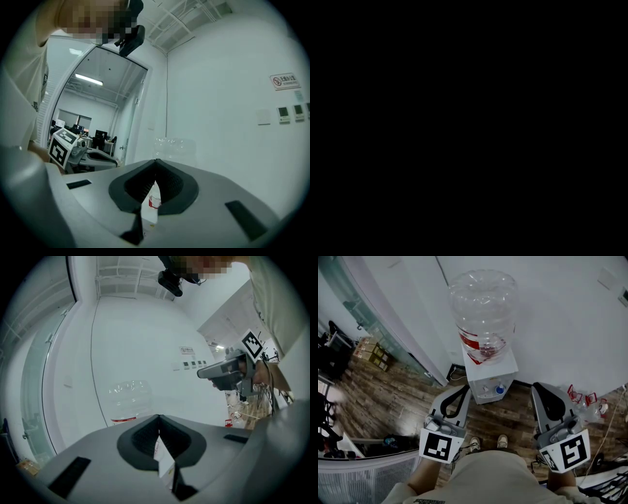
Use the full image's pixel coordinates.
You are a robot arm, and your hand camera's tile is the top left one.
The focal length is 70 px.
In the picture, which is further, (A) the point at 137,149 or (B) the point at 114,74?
(B) the point at 114,74

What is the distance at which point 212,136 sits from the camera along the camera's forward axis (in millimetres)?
422

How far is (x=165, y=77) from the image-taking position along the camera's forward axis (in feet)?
3.439

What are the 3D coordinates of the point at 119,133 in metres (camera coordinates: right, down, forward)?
(-1.611, 0.418, 3.073)

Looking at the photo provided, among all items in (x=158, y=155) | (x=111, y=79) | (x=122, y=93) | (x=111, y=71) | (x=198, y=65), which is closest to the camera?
(x=158, y=155)

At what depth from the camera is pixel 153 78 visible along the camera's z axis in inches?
40.47

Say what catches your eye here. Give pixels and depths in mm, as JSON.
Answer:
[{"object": "bottle", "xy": [174, 147], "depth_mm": 315}]

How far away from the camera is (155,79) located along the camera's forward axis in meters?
1.053

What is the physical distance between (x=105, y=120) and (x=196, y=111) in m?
4.477

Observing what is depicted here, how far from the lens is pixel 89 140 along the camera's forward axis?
9.123 ft

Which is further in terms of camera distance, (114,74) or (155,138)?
(114,74)

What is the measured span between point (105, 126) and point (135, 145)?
3.888 meters

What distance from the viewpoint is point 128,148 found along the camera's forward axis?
0.750 meters

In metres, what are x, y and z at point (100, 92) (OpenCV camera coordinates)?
(-3.115, -1.798, 3.354)

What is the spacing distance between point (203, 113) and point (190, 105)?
14.6cm

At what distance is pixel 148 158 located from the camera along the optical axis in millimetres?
834

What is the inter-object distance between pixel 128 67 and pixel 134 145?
2.854 m

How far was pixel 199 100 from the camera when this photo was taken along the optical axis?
0.557 meters
